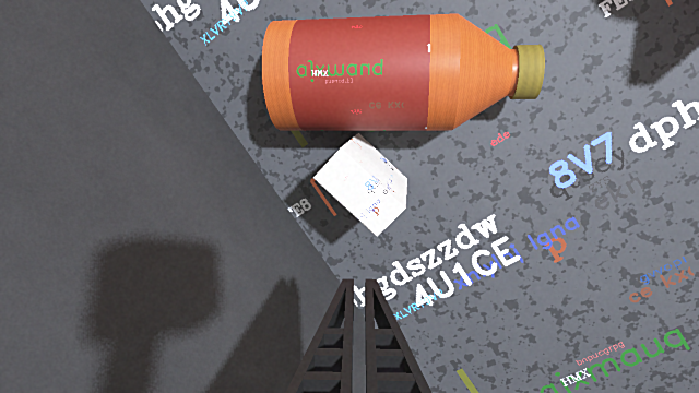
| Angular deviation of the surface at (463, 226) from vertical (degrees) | 90° |
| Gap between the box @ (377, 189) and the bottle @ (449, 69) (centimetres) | 0.5cm |
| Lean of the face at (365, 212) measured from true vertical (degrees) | 90° |
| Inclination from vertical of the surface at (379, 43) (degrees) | 61° |
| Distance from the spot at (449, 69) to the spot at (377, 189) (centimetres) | 7.2cm |
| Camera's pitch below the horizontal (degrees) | 74° |
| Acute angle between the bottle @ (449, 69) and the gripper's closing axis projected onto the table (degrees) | 1° |
